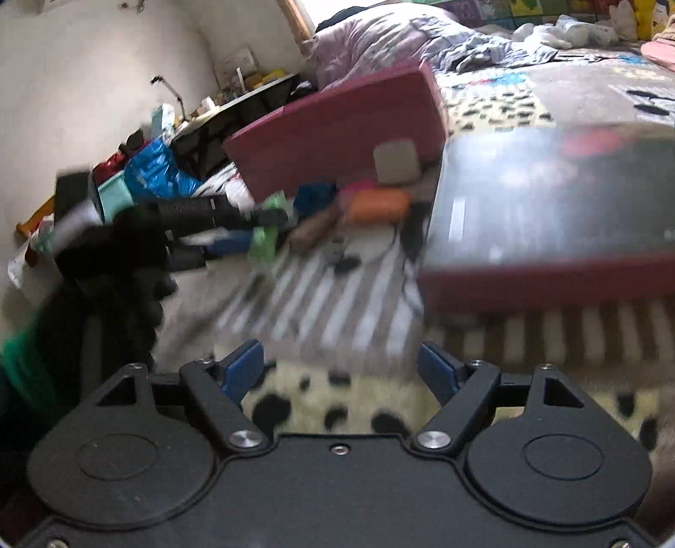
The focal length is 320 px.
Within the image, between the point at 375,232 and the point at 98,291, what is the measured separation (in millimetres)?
223

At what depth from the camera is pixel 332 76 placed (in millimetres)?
1231

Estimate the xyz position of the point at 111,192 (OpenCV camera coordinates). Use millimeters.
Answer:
(-938, -337, 1037)

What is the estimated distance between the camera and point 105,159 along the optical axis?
1.35 metres

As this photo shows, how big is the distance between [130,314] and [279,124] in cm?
27.7

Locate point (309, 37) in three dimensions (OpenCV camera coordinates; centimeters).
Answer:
(-18.0, -149.0, 159.0)

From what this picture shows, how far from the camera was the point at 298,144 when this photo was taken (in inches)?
14.14

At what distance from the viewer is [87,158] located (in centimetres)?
125.2

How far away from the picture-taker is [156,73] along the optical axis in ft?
5.02

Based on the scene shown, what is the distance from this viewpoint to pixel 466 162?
24.5cm

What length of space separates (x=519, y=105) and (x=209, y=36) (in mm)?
2408

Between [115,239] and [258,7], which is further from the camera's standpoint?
[258,7]

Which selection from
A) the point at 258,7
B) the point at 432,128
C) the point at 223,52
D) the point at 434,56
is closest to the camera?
the point at 432,128

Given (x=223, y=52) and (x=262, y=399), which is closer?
(x=262, y=399)

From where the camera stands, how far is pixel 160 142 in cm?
120.8

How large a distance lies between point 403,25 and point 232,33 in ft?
4.66

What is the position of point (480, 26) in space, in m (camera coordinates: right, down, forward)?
(0.745, -1.303, 1.156)

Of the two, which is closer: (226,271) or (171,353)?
(171,353)

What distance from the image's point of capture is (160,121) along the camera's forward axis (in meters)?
1.48

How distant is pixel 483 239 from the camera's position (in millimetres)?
168

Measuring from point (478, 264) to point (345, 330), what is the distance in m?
0.10

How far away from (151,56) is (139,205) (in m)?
2.23

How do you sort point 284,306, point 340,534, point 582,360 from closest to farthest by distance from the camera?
point 340,534 → point 582,360 → point 284,306
